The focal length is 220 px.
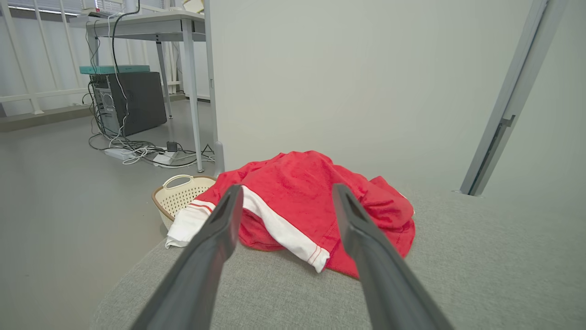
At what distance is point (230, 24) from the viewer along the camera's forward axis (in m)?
0.797

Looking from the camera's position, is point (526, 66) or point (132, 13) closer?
point (526, 66)

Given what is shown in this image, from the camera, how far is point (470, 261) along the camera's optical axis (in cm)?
26.6

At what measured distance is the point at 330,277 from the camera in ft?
0.803

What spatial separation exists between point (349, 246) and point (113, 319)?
0.263 metres

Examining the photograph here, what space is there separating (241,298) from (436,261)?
0.230 metres

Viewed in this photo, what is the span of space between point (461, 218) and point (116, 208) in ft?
4.606

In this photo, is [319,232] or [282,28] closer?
[319,232]

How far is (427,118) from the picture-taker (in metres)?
0.692

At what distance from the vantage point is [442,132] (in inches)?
27.19

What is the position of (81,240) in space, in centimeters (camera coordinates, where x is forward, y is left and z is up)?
(92.9, 90.9, -28.5)

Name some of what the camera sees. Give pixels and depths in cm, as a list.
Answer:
- garment (311, 192): 30.5 cm

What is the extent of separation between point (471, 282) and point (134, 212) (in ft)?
4.319

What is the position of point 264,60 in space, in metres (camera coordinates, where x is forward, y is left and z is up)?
(0.805, 0.102, 0.412)

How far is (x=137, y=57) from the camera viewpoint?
71.86 inches

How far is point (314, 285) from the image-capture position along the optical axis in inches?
9.31

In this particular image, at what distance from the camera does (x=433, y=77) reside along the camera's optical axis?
2.116ft

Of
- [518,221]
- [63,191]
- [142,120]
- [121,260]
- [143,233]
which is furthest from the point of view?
[142,120]
